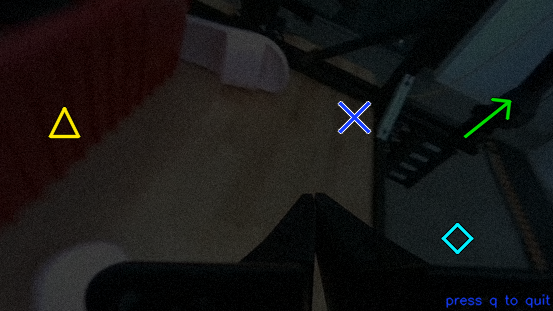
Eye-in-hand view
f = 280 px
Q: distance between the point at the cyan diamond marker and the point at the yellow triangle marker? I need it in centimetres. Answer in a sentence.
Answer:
My estimate is 159.7 centimeters.
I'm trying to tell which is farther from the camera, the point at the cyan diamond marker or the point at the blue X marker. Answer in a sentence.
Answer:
It's the point at the cyan diamond marker.
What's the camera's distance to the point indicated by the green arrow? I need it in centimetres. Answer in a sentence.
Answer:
I'd estimate 58.9 centimeters.
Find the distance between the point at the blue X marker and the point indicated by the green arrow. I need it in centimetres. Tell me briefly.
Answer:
32.4 centimeters
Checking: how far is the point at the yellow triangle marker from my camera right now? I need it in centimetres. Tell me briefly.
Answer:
27.6 centimeters from the camera.
